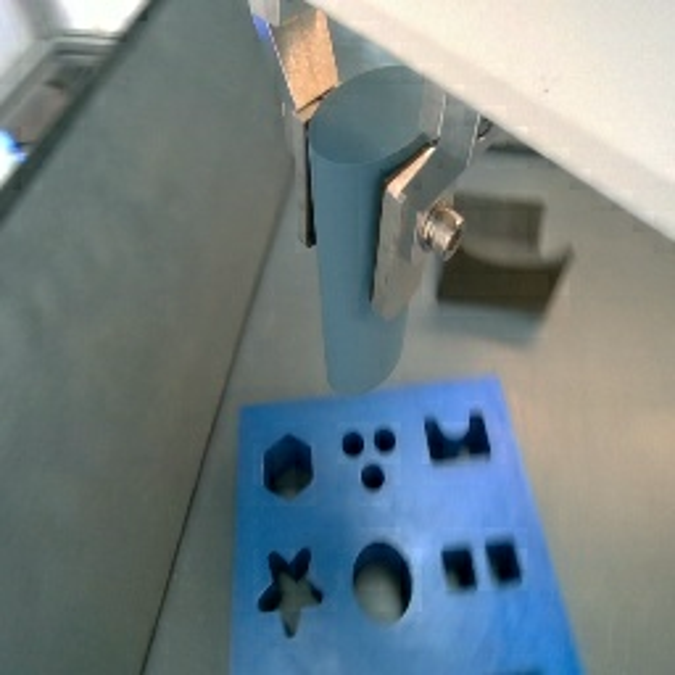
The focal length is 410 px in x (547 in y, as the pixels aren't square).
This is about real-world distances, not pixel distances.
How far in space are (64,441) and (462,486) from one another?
303 mm

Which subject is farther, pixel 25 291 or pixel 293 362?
pixel 293 362

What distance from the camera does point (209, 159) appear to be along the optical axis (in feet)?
1.528

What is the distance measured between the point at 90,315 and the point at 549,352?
43.8cm

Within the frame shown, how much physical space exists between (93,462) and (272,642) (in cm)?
17.1

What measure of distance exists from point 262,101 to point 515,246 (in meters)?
0.355

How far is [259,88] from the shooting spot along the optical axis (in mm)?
555

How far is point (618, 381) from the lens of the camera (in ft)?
1.346

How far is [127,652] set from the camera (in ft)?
1.005

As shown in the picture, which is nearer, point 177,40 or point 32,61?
point 177,40

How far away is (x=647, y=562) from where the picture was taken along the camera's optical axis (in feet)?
1.097

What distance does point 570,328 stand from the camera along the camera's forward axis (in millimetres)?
441

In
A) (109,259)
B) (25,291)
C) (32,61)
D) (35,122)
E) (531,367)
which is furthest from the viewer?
(32,61)

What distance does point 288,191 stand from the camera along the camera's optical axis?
0.560 metres

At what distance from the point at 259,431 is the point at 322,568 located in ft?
0.325

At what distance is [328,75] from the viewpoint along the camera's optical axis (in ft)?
0.443

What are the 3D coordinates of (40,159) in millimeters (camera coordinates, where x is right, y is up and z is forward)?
(-239, 113, 339)

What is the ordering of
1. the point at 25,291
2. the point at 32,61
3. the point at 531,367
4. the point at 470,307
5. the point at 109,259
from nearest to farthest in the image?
the point at 25,291
the point at 109,259
the point at 531,367
the point at 470,307
the point at 32,61

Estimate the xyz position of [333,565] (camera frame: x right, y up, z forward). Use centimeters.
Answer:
(0.3, -12.2, 29.6)

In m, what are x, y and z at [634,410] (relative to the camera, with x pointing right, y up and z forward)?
(0.295, -0.050, 0.395)

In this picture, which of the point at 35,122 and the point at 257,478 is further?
the point at 35,122

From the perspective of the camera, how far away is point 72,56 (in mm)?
794

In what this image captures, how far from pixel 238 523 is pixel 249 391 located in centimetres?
12.8
